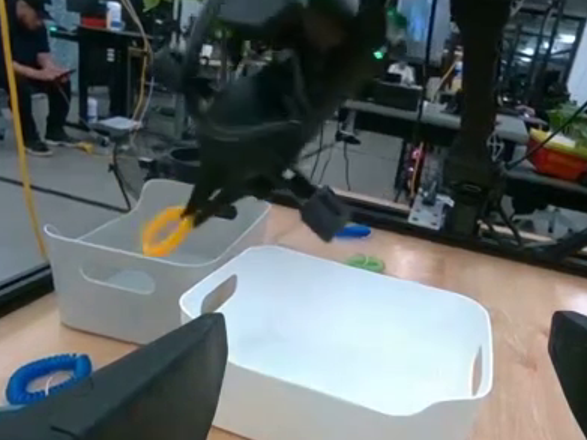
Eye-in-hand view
Question: what is distance between point (x=203, y=413) and point (x=144, y=362)
(Unit: meters)
Answer: 0.020

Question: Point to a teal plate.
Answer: not visible

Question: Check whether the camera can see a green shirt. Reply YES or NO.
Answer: NO

Question: Of point (x=496, y=12) and point (x=68, y=2), which lies nearer to the camera?
Answer: point (x=496, y=12)

